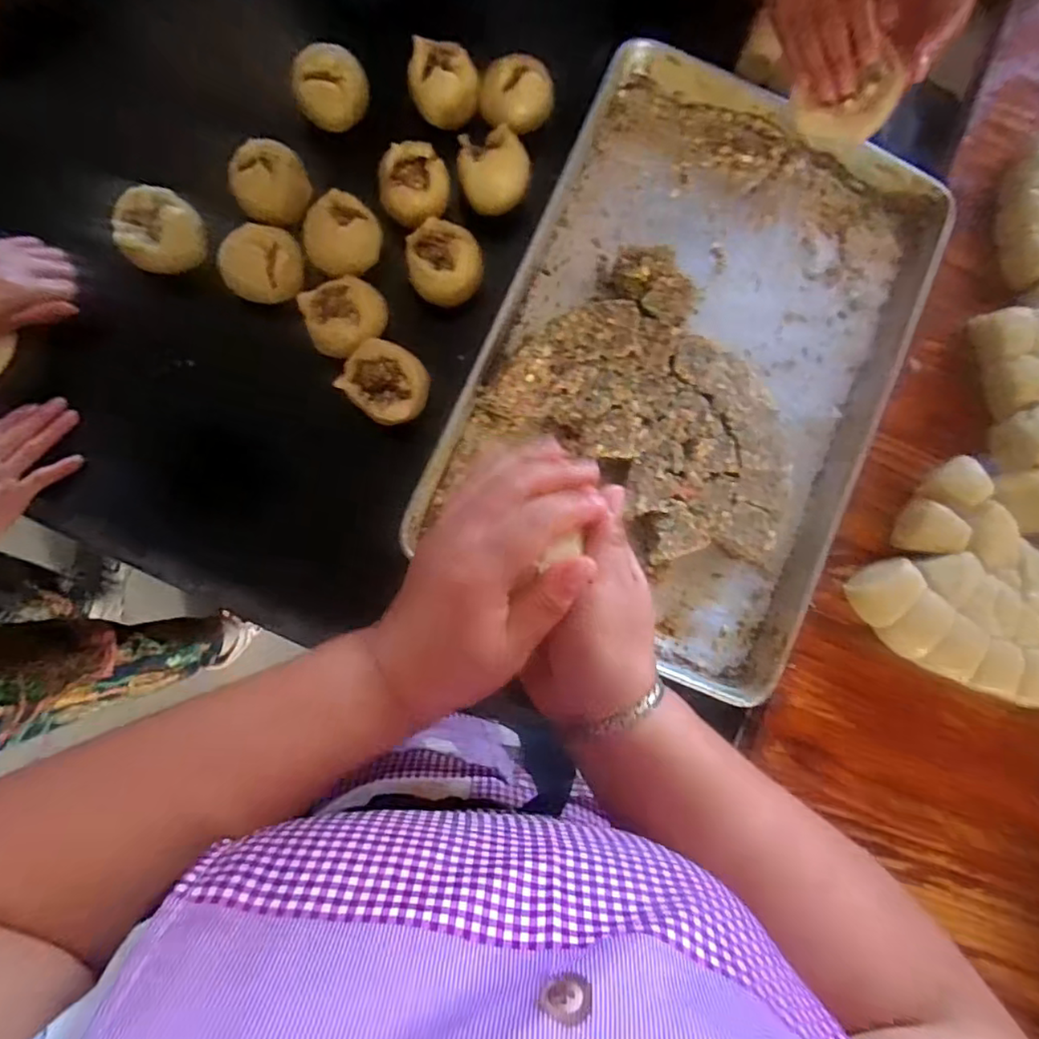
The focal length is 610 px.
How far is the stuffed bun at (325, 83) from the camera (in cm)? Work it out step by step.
Edges: (330, 43), (330, 133)
Actual size: about 9.2 cm
Size in pixels = 133 - 43 = 90 px
Distance from the camera = focal length * actual size / size in pixels = 610 * 9.2 / 90 = 62.4 cm
